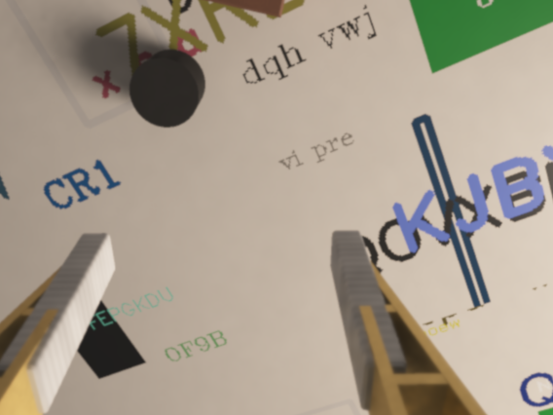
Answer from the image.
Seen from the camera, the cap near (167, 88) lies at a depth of 19.6 centimetres.
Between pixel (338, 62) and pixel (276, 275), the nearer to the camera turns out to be pixel (338, 62).
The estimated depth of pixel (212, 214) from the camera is 24.2 centimetres.
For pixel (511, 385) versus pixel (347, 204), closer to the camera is pixel (347, 204).
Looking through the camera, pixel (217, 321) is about 26.9 centimetres away.
